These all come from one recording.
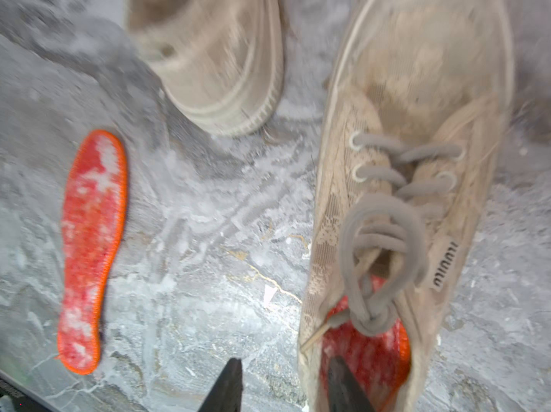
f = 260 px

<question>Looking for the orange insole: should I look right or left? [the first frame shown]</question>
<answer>left</answer>
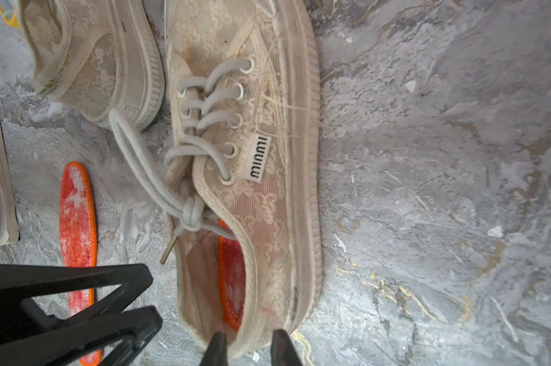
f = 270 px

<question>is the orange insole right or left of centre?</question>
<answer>left</answer>
